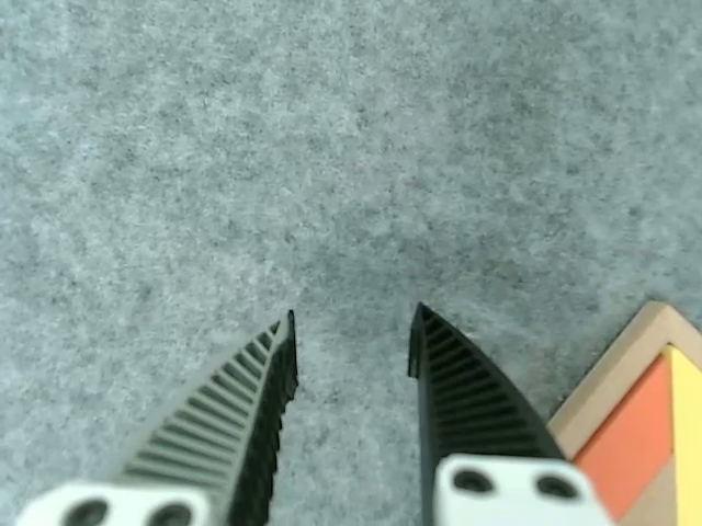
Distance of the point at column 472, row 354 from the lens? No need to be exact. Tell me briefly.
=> Estimated at 107mm.
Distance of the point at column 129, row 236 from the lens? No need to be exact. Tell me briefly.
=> Estimated at 156mm.
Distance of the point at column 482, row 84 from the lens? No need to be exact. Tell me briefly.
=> Estimated at 174mm.
